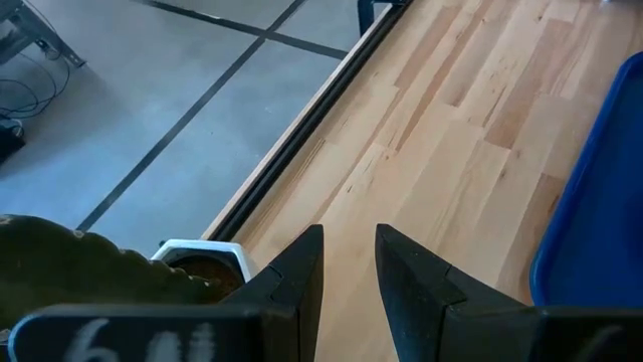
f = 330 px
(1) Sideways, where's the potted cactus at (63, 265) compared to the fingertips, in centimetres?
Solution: Approximately 13.5cm left.
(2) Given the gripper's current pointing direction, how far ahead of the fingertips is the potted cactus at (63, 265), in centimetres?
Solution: Around 3.5cm to go.
